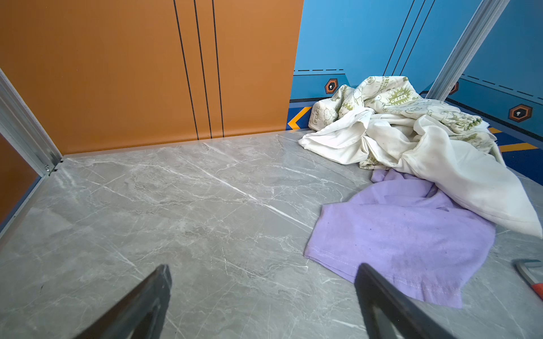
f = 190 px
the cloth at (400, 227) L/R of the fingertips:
right
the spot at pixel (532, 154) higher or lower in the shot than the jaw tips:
higher
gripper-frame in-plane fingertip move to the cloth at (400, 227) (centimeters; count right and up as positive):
24, -15
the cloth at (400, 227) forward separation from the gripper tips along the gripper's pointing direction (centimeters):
19
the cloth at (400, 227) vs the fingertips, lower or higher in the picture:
higher
